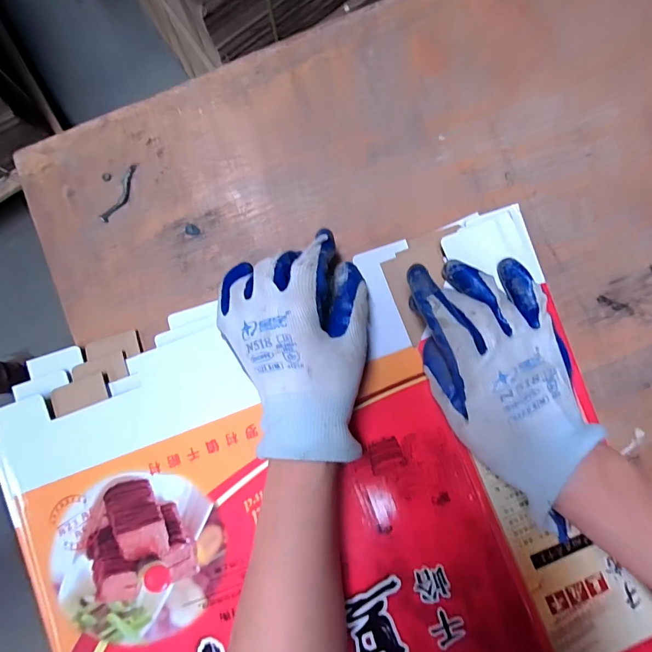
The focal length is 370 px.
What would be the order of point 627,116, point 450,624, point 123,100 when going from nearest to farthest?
point 450,624 < point 627,116 < point 123,100

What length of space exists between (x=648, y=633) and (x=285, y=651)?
256mm

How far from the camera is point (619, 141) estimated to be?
0.323m

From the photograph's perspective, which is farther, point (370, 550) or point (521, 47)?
point (521, 47)

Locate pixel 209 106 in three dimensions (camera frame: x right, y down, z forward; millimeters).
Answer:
(-108, -203, 344)

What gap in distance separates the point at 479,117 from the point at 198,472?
0.387 m

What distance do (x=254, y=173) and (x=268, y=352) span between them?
0.604 feet

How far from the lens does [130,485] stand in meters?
0.301

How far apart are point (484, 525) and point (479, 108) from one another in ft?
1.135

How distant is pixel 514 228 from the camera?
1.003 feet

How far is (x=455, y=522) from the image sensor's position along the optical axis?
0.926 ft

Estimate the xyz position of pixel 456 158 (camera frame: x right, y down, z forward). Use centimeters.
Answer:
(11.5, -14.8, 33.0)

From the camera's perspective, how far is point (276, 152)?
1.118 feet

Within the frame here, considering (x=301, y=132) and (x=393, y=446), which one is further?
(x=301, y=132)

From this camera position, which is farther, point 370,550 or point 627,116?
point 627,116

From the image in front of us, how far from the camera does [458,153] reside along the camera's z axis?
1.084ft

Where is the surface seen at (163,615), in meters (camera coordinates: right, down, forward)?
(-0.127, 0.225, 0.290)

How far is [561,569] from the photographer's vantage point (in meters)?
0.273

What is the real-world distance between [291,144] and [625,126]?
0.293 metres

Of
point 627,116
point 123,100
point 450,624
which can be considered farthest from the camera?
point 123,100

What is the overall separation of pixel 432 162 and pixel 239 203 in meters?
0.177

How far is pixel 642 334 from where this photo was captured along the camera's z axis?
316 millimetres

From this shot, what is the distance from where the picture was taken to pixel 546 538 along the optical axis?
0.895 feet
